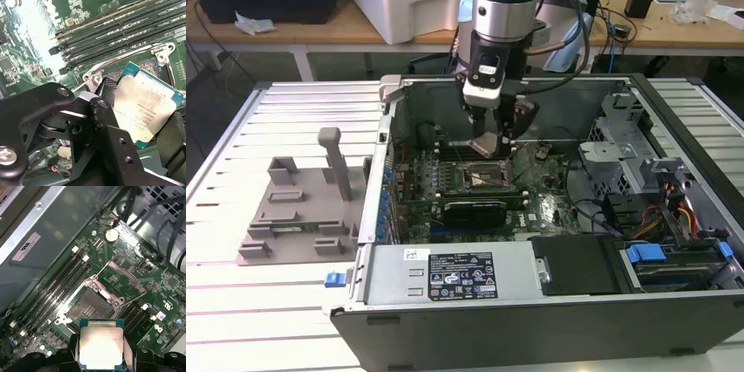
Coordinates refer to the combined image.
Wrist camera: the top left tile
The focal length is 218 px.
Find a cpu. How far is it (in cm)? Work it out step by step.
Position in the image: (144, 109)
Edges: (117, 83), (165, 122)
Size in pixels = √((165 - 117)² + (122 - 83)²) = 62 px
Actual size ≈ 4.5 cm
Depth = focal length × actual size / size in pixels = 218 × 4.5 / 62 = 15.8 cm
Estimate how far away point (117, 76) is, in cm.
23.4
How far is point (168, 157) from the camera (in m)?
0.137
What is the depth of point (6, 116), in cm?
7.7
